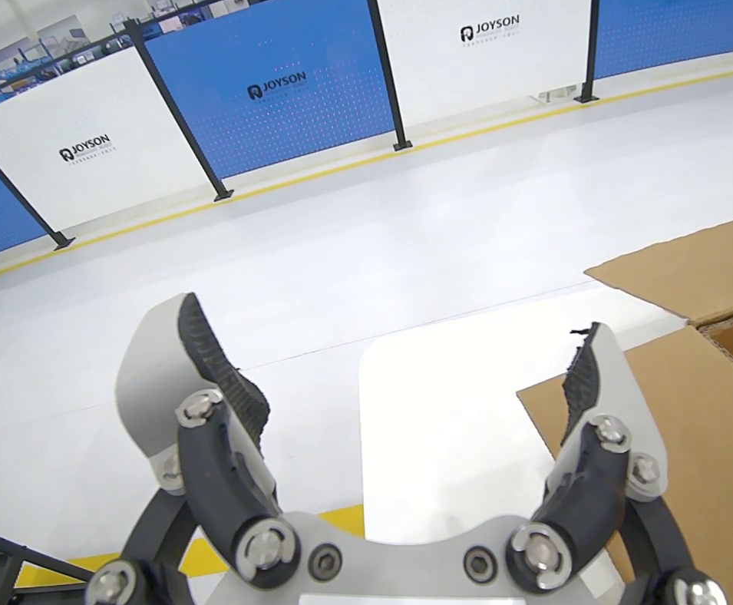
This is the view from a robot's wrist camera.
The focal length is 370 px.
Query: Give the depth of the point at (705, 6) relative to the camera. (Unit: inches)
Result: 87.8 in
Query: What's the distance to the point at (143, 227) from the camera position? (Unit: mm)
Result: 2744 mm
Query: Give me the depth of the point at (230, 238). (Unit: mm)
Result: 2298 mm
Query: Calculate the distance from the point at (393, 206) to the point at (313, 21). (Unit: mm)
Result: 1261 mm
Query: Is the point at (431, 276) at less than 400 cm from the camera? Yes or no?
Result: yes
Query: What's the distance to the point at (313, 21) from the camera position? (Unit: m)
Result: 2.225 m
